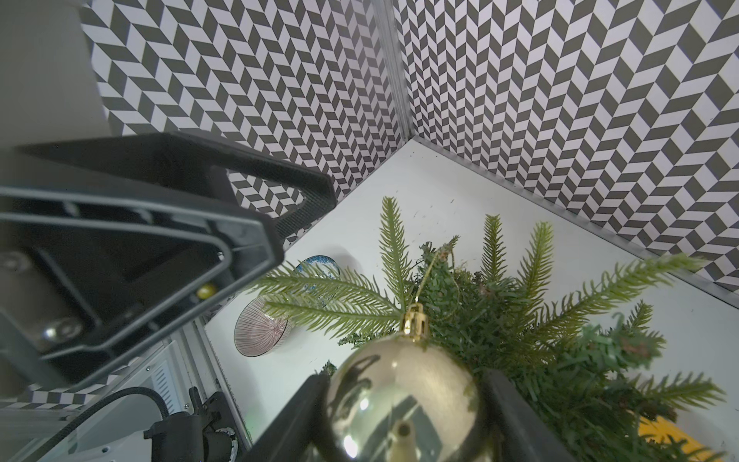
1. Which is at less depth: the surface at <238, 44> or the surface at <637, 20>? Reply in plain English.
Between the surface at <238, 44> and the surface at <637, 20>, the one closer to the camera is the surface at <637, 20>.
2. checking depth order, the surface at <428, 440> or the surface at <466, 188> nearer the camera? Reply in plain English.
Between the surface at <466, 188> and the surface at <428, 440>, the nearer to the camera turns out to be the surface at <428, 440>.
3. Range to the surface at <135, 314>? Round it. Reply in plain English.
The surface at <135, 314> appears at a camera distance of 8 cm.
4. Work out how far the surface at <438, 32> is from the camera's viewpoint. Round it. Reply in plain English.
From the viewpoint of this photo, the surface at <438, 32> is 50 cm away.
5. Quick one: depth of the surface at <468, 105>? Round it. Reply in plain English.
The surface at <468, 105> lies at roughly 54 cm from the camera.
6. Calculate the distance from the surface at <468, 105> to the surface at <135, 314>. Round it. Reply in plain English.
The Euclidean distance from the surface at <468, 105> to the surface at <135, 314> measures 60 cm.
